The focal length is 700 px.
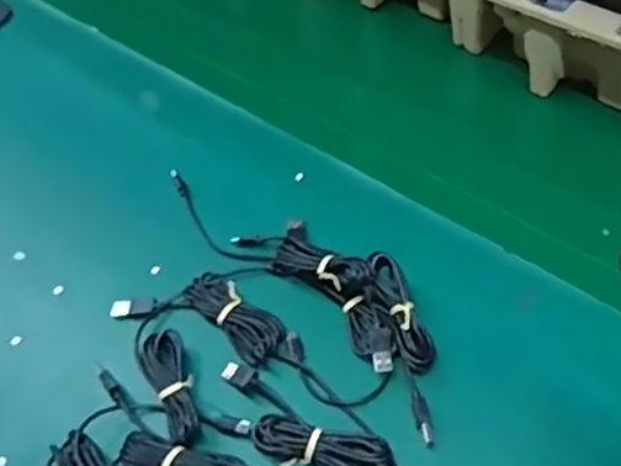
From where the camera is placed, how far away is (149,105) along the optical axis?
2.377 ft

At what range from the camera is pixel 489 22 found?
0.666m

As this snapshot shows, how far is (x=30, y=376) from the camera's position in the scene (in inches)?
22.25

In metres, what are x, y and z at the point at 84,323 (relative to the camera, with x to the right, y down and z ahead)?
(-0.161, 0.066, 0.588)

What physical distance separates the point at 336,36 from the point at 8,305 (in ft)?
1.548

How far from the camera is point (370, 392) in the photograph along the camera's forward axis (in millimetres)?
505

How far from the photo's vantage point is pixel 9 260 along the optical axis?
0.635 m

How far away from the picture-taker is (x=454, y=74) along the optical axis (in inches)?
30.18

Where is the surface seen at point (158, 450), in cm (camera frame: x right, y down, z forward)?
(-9.2, 14.1, 50.2)

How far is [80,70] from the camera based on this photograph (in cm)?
78.0

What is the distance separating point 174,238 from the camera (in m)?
0.622

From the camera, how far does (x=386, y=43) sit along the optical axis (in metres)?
0.822

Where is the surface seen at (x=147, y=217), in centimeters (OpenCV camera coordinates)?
(-12.9, -1.5, 64.0)
